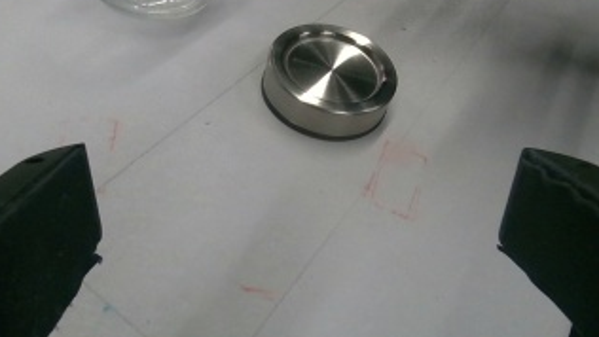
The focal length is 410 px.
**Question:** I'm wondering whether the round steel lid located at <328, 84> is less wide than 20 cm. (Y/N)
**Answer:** Y

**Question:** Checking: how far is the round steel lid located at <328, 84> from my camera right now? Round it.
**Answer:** Estimated at 21 cm.

